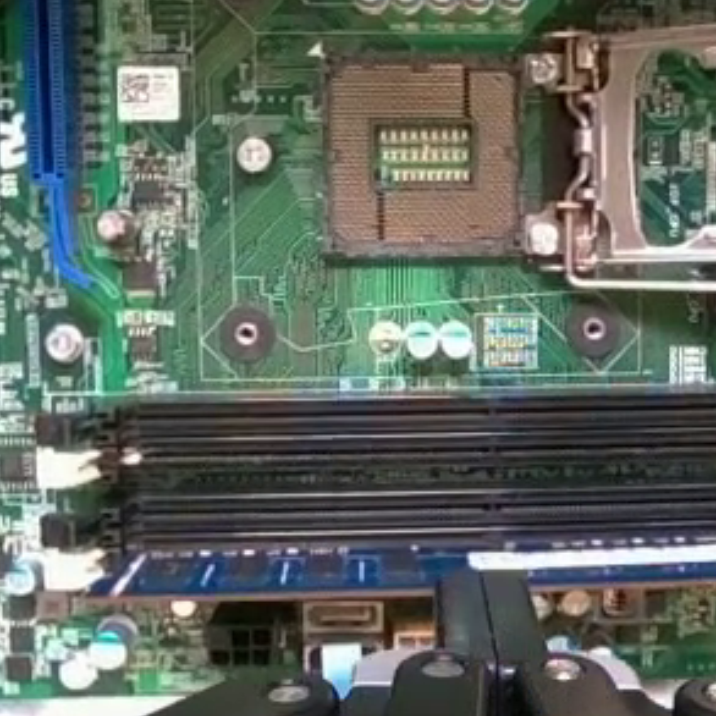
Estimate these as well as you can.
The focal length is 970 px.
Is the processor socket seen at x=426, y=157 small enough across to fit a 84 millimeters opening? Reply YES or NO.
YES.
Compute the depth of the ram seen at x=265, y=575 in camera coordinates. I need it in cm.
19.5 centimeters.
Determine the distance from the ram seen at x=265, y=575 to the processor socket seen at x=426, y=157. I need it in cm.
9.3 centimeters.
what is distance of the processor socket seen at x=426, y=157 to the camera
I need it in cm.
20.5 centimeters.
